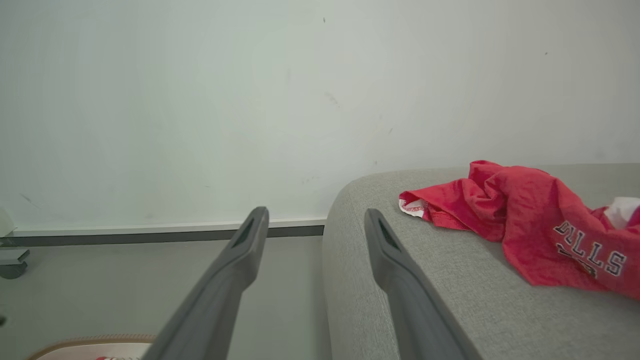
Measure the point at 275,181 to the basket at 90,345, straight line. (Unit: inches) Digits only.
19.9
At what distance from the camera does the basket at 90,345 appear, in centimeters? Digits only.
37.5
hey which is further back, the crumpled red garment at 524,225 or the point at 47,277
point at 47,277
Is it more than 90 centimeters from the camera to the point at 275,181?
No
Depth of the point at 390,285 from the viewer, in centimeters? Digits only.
7.9
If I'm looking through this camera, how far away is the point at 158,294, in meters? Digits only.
0.625
